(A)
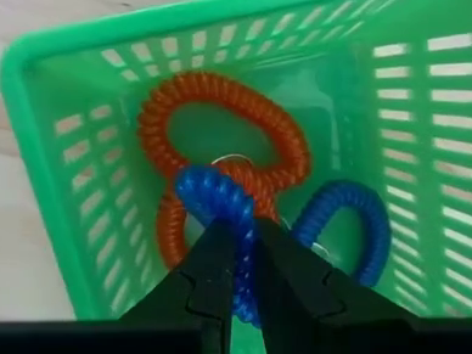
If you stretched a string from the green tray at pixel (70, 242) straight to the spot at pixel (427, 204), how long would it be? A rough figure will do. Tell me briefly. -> It's about 11 centimeters.
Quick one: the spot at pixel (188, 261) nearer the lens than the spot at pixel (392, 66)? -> Yes
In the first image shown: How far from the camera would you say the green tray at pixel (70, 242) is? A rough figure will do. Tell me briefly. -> Estimated at 9 centimeters.
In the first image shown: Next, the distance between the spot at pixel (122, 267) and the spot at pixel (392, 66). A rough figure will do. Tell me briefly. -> 10 centimeters or so.
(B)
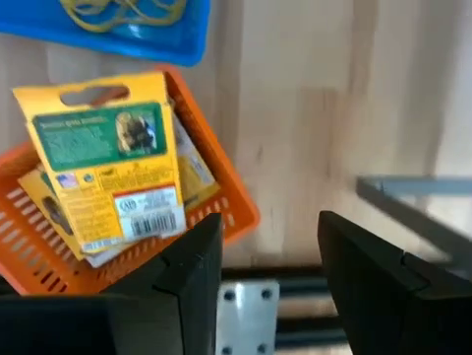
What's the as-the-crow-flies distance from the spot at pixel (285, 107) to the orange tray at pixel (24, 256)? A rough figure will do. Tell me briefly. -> Approximately 20 centimeters.
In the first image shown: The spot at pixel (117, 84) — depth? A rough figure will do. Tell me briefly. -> Roughly 13 centimeters.
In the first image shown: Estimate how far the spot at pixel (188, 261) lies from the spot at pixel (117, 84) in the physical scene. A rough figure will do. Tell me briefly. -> approx 7 centimeters
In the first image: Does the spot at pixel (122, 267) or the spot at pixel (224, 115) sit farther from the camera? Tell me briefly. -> the spot at pixel (224, 115)
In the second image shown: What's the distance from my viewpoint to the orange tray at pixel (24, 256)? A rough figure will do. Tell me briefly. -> Roughly 21 centimeters.
